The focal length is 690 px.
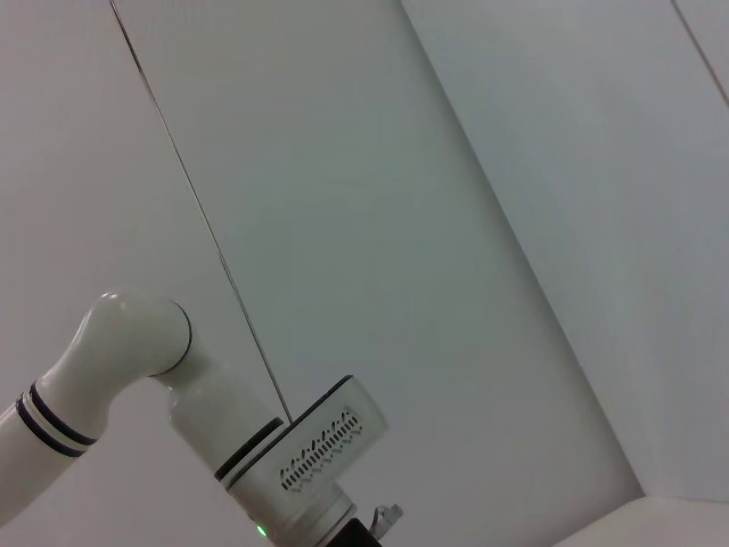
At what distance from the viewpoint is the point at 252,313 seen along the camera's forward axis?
90.3 centimetres

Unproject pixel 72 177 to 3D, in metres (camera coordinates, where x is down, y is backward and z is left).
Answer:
(-0.127, -0.898, 0.387)

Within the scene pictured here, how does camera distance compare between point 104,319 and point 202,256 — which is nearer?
point 104,319

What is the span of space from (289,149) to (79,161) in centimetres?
27.4

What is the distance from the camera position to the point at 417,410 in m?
0.92

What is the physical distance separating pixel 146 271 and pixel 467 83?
501mm

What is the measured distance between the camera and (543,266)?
93.1 centimetres

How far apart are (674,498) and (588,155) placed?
16.72 inches

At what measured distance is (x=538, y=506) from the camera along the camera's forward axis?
3.007ft

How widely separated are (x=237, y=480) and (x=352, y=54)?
72.9 centimetres

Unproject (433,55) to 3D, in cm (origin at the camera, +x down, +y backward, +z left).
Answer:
(-32.4, -101.6, -9.0)

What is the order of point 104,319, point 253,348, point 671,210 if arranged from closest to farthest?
point 104,319
point 671,210
point 253,348

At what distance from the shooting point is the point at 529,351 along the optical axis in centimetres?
96.3

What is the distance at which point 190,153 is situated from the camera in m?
0.94

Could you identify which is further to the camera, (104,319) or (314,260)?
(314,260)

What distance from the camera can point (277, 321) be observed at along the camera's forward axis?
90.7 centimetres

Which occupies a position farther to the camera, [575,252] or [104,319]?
[575,252]

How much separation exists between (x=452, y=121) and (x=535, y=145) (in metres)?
0.19

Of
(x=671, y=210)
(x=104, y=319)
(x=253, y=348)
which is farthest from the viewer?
(x=253, y=348)

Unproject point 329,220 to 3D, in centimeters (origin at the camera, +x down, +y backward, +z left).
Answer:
(-7.7, -95.3, 5.9)

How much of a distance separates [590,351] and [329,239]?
1.230 feet

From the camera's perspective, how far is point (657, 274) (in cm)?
72.7

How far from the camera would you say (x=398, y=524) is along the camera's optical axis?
88.0 cm
